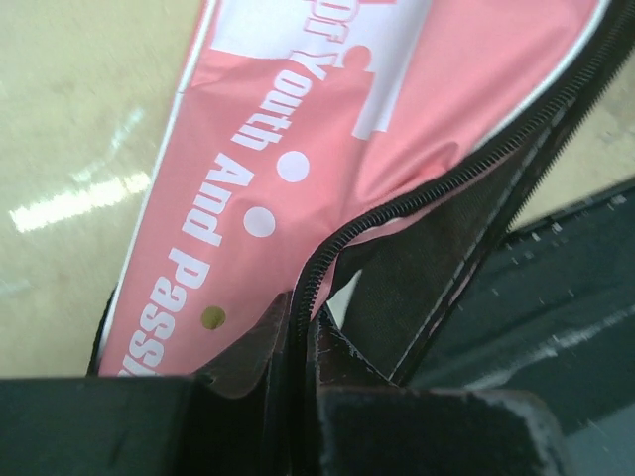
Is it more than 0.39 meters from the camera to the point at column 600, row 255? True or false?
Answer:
False
